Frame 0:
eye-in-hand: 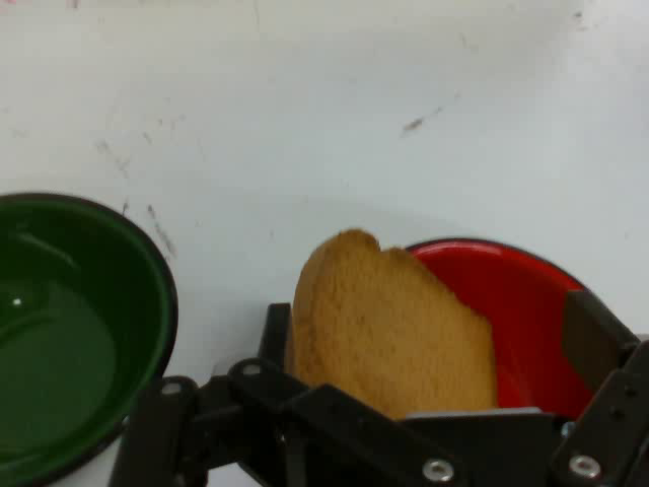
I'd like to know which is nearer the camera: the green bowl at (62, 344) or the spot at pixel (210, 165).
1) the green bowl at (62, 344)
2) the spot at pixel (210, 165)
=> 1) the green bowl at (62, 344)
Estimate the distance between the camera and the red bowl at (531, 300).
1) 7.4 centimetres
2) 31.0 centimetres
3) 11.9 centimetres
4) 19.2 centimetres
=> 2) 31.0 centimetres
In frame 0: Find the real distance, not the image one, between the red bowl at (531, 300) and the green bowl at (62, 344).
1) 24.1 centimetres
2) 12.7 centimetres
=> 1) 24.1 centimetres
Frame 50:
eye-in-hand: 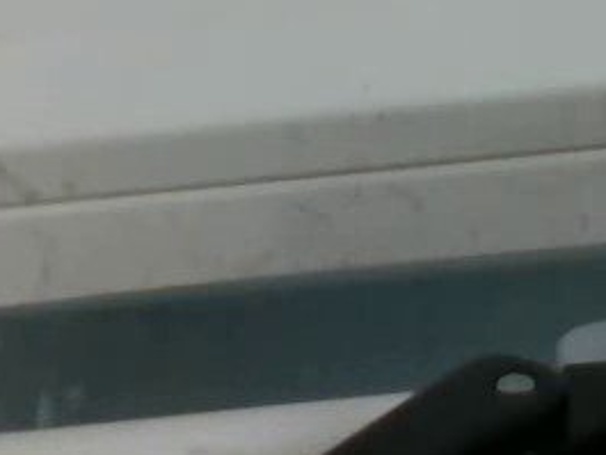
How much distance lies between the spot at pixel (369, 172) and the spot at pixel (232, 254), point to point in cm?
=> 3.1 centimetres
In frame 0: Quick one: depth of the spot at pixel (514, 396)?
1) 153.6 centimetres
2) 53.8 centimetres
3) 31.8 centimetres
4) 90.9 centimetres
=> 3) 31.8 centimetres
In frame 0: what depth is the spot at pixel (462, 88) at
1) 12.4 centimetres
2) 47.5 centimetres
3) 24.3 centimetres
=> 2) 47.5 centimetres
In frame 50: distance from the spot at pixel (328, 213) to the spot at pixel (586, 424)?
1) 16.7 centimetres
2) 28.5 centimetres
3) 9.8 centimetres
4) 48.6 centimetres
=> 3) 9.8 centimetres
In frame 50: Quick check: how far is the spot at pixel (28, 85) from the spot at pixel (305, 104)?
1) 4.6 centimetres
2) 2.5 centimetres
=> 1) 4.6 centimetres
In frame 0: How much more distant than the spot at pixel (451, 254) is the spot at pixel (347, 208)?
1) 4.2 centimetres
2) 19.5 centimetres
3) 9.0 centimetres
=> 3) 9.0 centimetres
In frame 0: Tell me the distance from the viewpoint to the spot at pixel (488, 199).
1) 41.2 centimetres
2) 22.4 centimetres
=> 1) 41.2 centimetres
